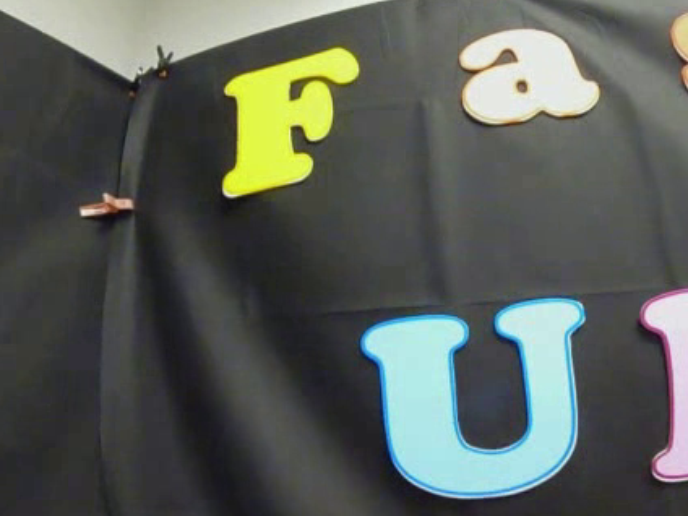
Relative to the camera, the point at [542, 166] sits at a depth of 79.0 cm.
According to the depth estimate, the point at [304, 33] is 108.7 cm from the camera.
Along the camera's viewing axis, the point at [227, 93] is 111.8 cm out.
